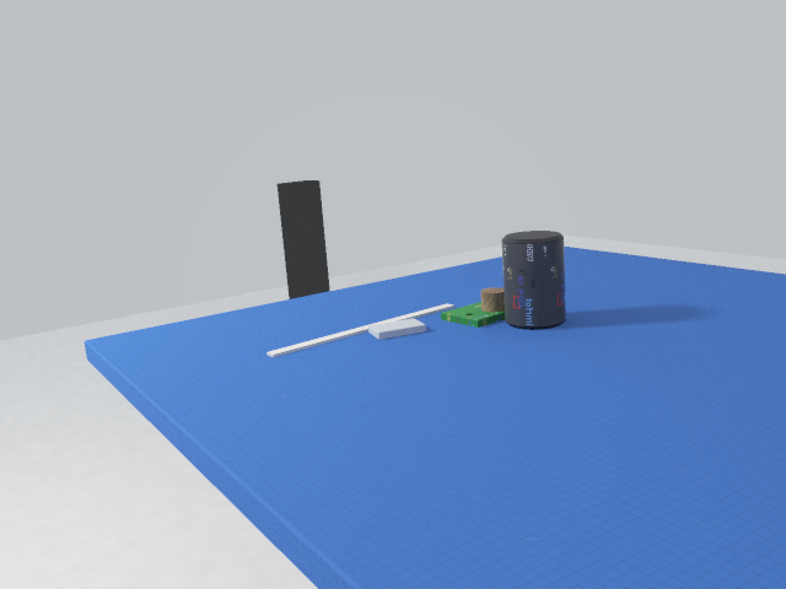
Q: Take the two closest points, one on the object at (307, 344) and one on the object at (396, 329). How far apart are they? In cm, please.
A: 0.7 cm.
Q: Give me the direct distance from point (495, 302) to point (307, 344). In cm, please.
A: 24.5 cm.
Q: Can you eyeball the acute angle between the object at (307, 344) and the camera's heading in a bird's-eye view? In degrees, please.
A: 52°.
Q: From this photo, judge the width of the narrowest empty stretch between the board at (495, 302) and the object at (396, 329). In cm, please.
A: 4.0 cm.
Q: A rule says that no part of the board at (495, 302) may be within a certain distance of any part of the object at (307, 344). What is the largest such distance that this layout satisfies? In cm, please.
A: 3.3 cm.
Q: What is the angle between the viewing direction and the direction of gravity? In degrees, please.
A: 77°.
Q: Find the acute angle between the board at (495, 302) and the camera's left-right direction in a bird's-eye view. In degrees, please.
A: 39°.
